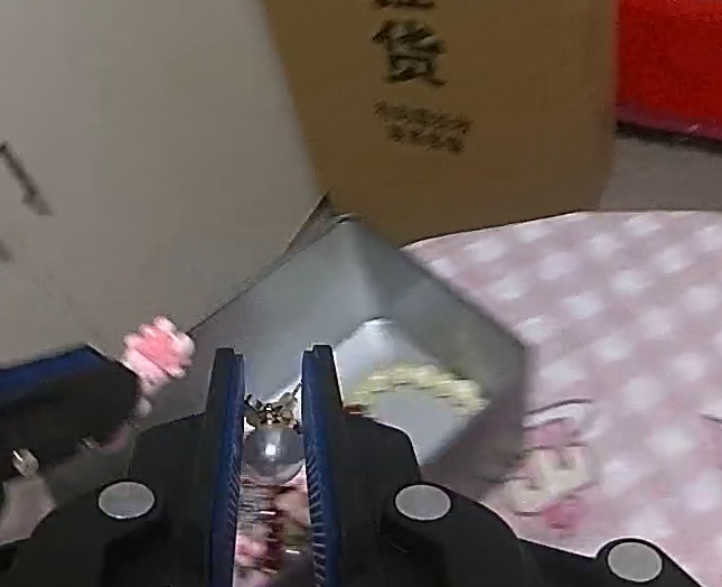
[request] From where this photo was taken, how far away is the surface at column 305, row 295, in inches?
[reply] 10.3 in
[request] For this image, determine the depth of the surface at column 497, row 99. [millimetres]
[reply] 887 mm
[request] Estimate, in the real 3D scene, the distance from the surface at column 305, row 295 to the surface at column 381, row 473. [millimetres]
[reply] 172 mm
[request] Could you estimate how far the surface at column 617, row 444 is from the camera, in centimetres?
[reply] 24.6 cm
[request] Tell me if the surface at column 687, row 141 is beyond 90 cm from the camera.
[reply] Yes
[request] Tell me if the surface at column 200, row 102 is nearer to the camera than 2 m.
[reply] Yes
